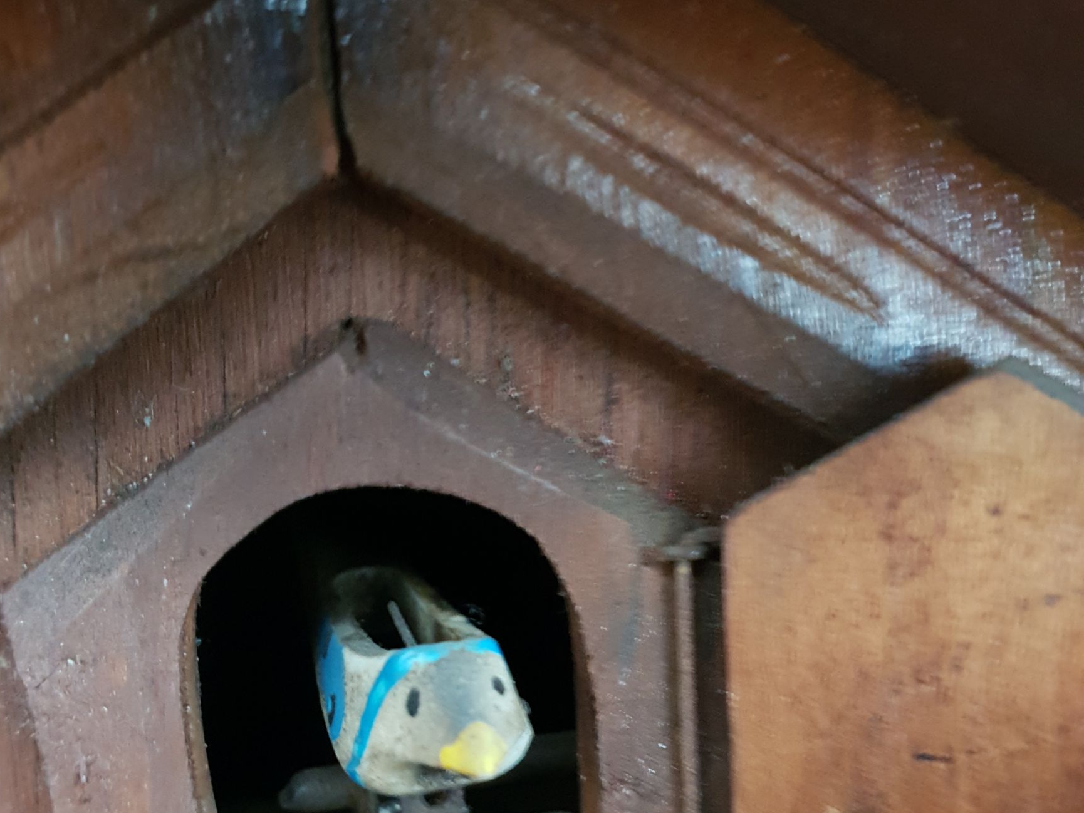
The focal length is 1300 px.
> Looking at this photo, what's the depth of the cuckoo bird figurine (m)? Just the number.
0.097
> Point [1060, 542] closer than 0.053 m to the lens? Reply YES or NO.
NO.
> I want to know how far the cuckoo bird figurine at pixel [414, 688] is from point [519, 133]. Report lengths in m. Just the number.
0.041
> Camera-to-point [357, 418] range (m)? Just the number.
0.100
